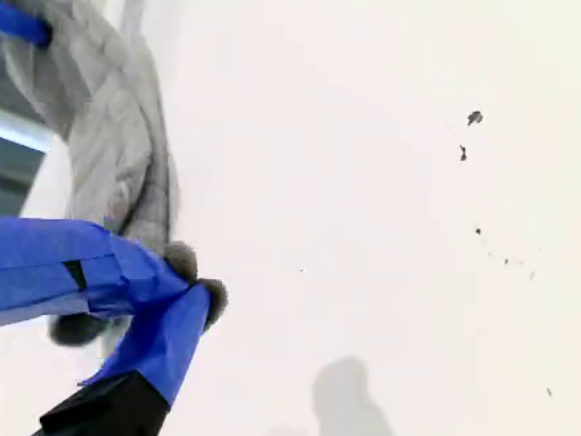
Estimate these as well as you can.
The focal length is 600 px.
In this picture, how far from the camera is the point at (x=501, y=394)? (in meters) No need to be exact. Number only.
0.11
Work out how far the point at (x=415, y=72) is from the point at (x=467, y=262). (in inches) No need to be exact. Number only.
2
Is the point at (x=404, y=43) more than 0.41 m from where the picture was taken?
No
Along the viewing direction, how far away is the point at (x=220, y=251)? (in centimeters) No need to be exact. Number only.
22
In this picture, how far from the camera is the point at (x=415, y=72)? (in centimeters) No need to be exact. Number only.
16
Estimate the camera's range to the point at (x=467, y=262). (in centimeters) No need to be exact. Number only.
13
